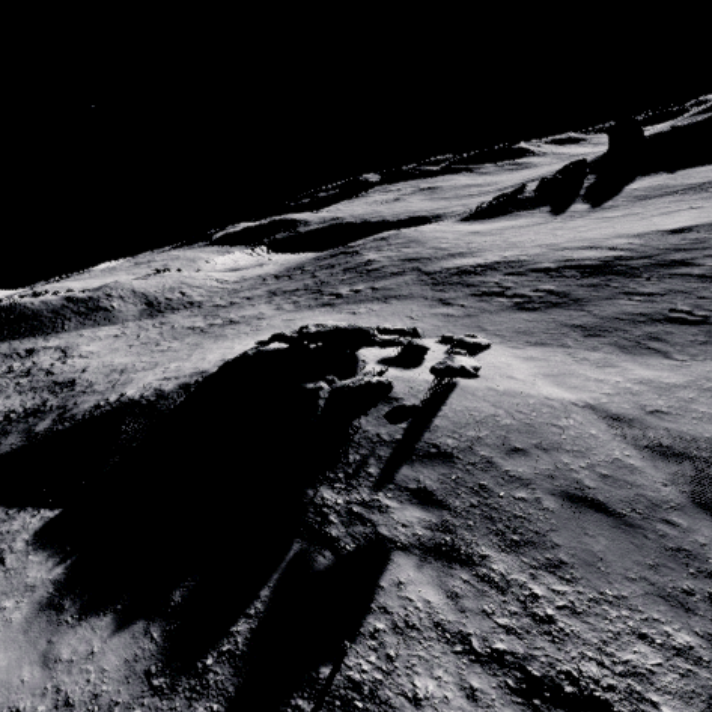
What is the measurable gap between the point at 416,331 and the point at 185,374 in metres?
7.20

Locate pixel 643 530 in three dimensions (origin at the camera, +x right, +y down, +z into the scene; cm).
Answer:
(405, 244, 754)

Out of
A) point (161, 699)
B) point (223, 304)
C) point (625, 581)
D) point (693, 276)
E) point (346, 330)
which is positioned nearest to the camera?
point (161, 699)

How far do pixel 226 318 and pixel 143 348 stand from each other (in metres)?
4.53

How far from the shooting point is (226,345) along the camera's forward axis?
18923mm

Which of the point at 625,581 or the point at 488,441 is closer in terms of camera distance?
the point at 625,581

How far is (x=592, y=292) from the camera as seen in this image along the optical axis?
52.7 ft

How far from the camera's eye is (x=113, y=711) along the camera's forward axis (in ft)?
18.2

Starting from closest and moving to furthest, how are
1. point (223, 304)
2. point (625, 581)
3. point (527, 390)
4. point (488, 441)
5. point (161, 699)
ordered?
1. point (161, 699)
2. point (625, 581)
3. point (488, 441)
4. point (527, 390)
5. point (223, 304)

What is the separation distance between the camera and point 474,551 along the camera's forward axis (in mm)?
7313

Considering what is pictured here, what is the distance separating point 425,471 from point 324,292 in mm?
16923

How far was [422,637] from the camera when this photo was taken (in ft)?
19.7

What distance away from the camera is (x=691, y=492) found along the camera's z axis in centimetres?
806

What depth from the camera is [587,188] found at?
135ft

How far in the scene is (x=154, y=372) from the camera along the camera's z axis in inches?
662

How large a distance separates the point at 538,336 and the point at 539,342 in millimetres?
394

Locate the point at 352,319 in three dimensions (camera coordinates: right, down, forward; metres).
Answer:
(-0.19, -1.46, 18.43)

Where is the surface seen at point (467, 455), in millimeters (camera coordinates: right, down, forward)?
(1958, 1739, 9102)

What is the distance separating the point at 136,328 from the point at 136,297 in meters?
7.91

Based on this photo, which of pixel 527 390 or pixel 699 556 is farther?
pixel 527 390

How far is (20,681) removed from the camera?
6111mm

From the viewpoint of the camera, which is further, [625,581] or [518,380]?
[518,380]

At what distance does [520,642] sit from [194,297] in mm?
31634
